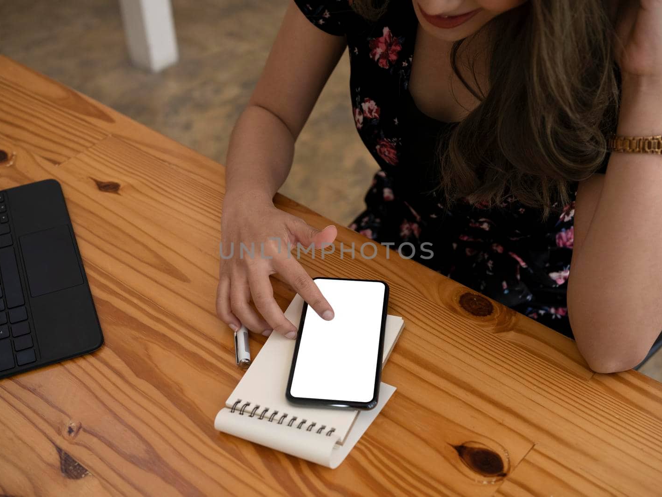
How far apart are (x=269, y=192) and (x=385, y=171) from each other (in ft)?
0.85

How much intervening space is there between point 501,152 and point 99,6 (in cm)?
236

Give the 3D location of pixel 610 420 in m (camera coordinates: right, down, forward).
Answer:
(0.27, 0.17, 0.67)

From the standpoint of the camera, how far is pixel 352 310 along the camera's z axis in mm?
743

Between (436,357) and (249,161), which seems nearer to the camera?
(436,357)

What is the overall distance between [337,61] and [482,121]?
0.30 meters

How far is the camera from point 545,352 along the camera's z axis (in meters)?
0.73

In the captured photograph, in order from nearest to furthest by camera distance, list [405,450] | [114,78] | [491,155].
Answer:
[405,450]
[491,155]
[114,78]

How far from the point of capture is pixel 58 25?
2586 mm

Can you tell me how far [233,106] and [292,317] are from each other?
1.66 metres

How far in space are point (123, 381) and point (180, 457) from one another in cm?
11

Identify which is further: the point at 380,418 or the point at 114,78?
the point at 114,78

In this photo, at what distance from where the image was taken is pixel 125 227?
854 millimetres

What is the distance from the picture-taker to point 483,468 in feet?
2.06

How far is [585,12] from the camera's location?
639mm

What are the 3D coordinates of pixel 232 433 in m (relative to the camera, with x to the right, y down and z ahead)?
(-0.09, 0.18, 0.65)

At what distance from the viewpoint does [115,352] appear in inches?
28.3

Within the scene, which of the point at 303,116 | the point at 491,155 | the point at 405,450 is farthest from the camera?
the point at 303,116

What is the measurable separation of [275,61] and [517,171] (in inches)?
15.4

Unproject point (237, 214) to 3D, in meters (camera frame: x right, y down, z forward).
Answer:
(-0.12, -0.04, 0.83)

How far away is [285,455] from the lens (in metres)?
0.64

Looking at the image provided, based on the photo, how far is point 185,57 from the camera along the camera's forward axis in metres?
2.48

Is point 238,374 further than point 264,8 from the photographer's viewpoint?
No
